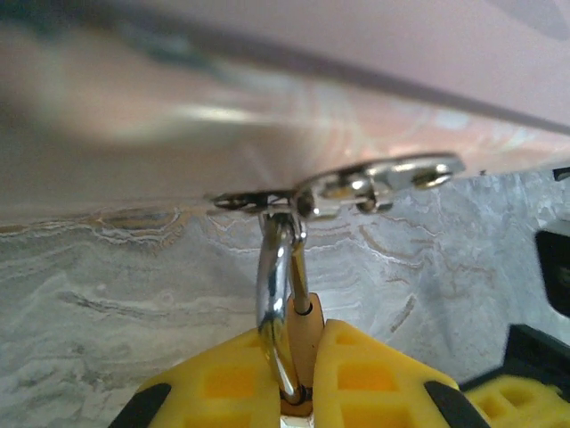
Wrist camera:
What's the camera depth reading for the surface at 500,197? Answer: 25.9 centimeters
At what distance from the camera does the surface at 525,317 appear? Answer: 26.6 centimeters
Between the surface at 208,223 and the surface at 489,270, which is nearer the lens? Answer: the surface at 208,223
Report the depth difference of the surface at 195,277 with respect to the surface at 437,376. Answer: 3.8 centimeters
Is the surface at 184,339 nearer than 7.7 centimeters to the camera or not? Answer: no
